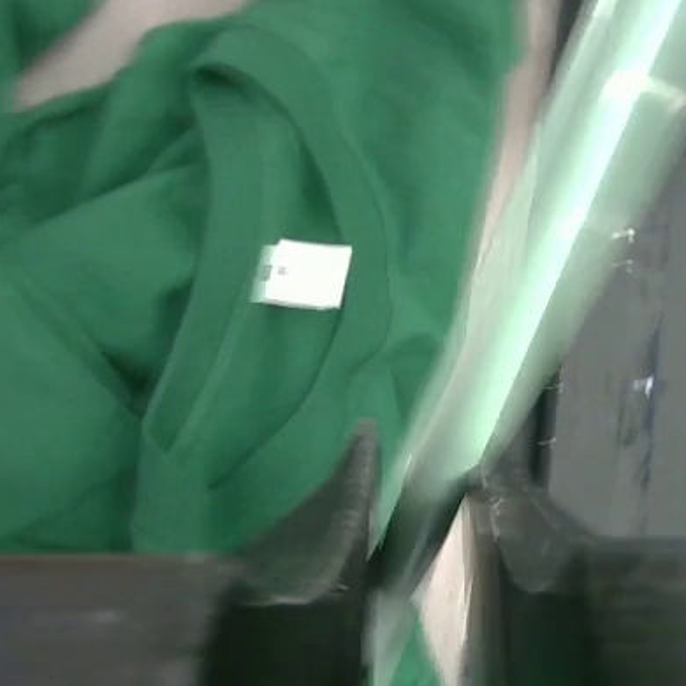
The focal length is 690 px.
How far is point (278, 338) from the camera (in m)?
0.282
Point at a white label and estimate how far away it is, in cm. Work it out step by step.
Position in the image: (299, 273)
Endpoints: (259, 271), (345, 278)
Size in the image = √((345 - 259)² + (278 - 271)²) = 86 px
Real size ≈ 3.5 cm
Distance = focal length × real size / size in the image = 690 × 3.5 / 86 = 28.1 cm
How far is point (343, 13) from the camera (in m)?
0.308
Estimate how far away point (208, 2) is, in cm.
32.4
